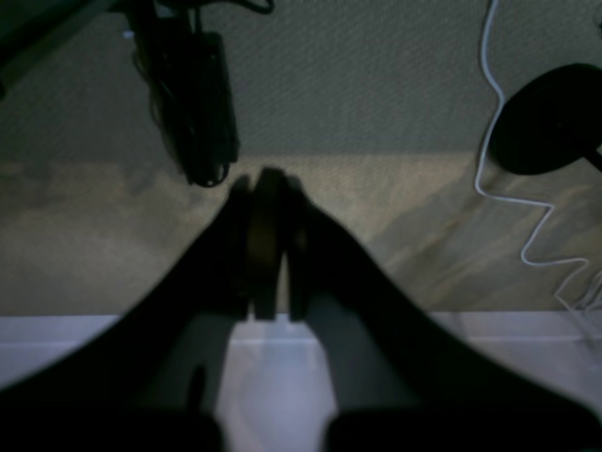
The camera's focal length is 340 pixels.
d(pixel (x=471, y=150), pixel (x=450, y=196)) (centimetres) = 10.2
estimated 3D distance, pixel (x=459, y=74) to pixel (x=559, y=233) (centimetres) = 49.4
pixel (x=441, y=133) / pixel (x=429, y=122) distance (centimetres) = 3.4
pixel (x=471, y=150) or pixel (x=533, y=218) farther away = pixel (x=533, y=218)
depth of pixel (x=429, y=122) (centimetres) = 59.7
